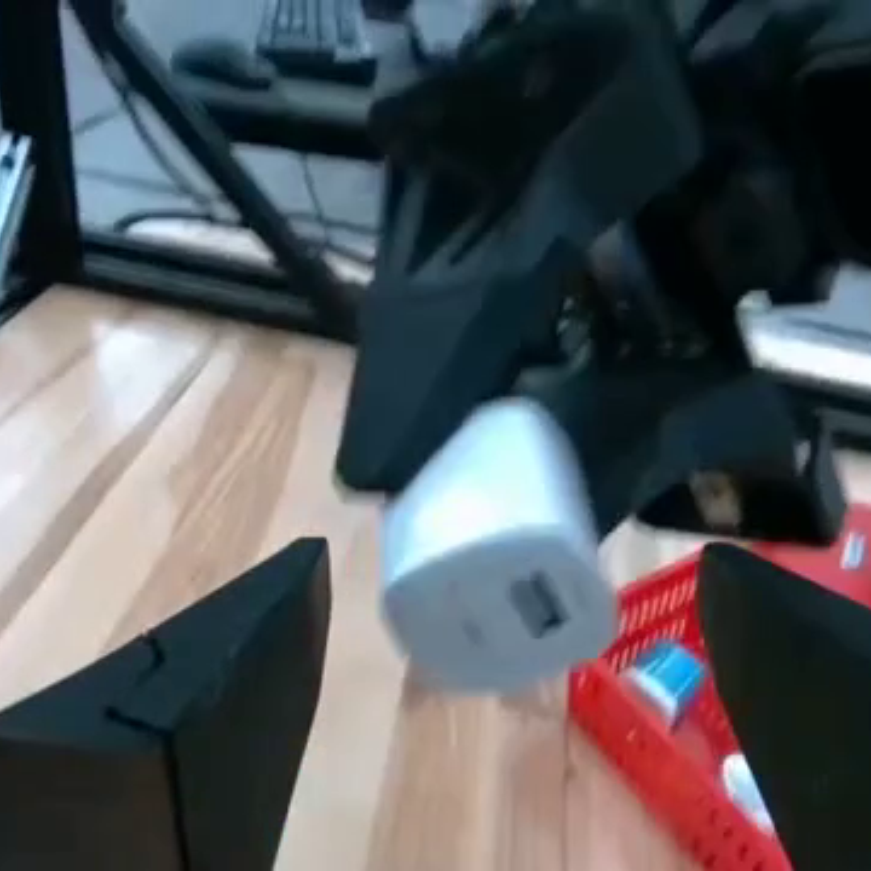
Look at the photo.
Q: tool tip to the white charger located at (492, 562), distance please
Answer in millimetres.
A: 14 mm.
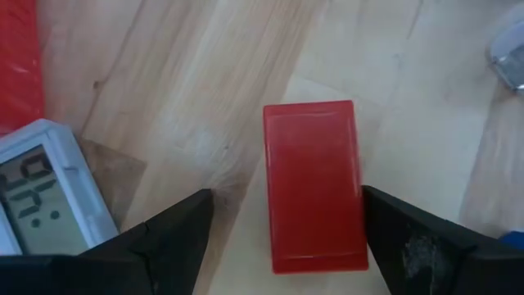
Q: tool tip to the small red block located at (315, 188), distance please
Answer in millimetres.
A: 19 mm.
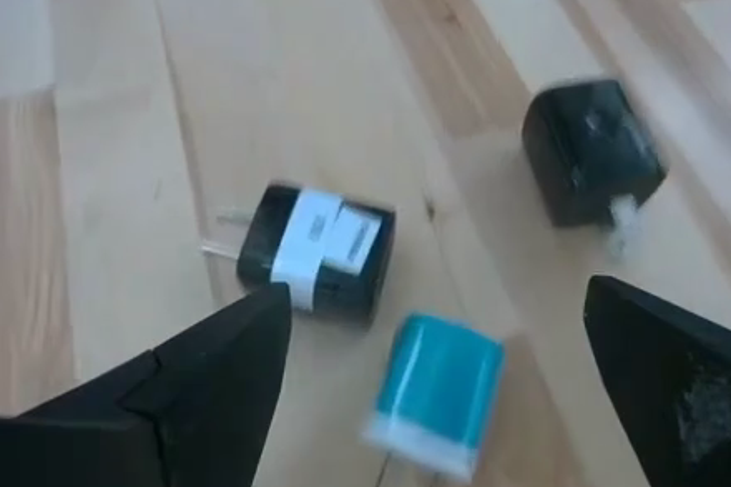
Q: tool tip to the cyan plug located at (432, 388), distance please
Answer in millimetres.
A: 36 mm.
